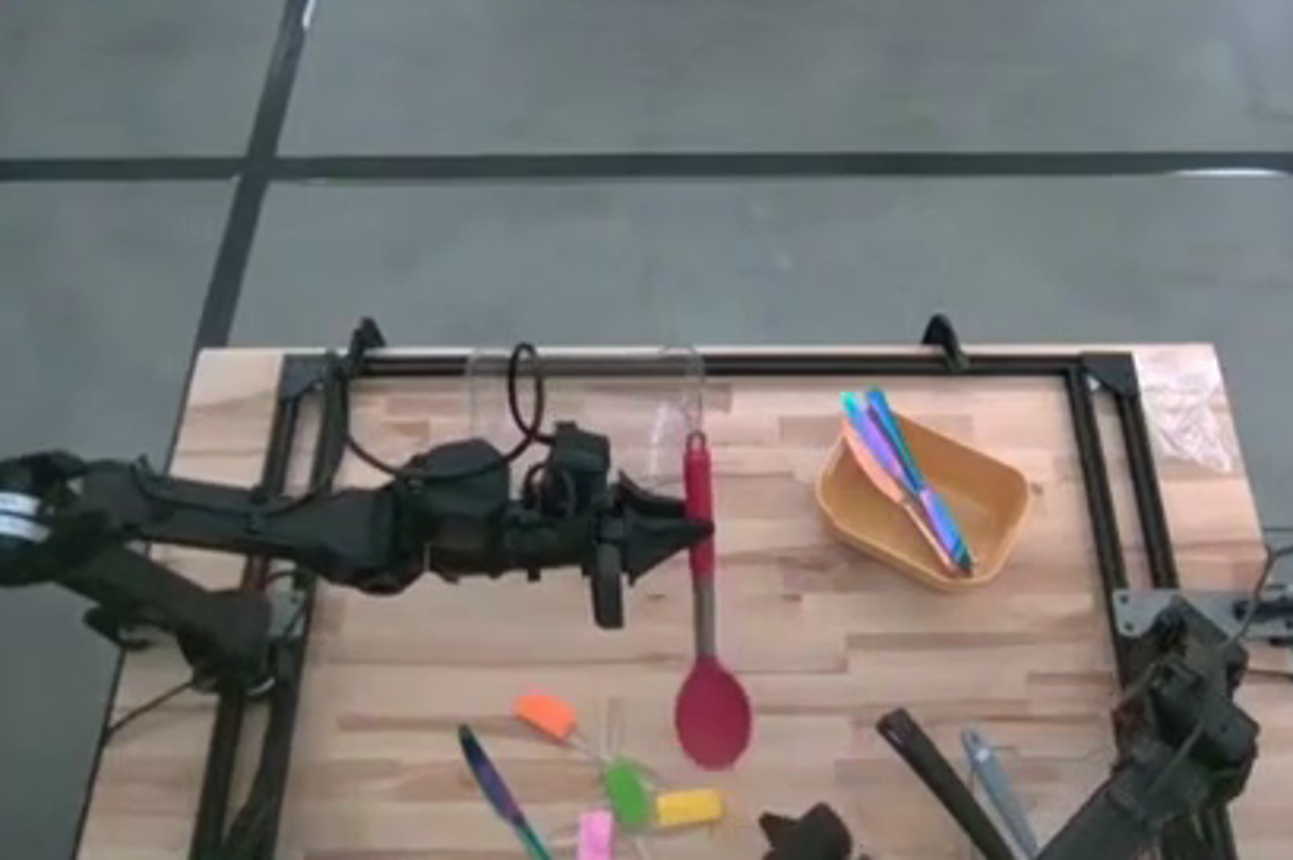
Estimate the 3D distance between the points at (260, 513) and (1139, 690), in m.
0.615
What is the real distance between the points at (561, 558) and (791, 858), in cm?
27.1
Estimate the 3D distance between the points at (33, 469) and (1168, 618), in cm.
93.3
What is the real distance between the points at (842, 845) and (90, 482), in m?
0.562
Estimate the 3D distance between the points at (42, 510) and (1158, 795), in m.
0.757
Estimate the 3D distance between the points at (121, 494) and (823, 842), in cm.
52.3
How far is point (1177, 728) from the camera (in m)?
0.670
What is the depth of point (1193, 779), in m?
0.607
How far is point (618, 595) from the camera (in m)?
0.705
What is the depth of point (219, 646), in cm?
88.3
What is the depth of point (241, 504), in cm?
71.1
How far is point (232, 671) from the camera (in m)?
0.909
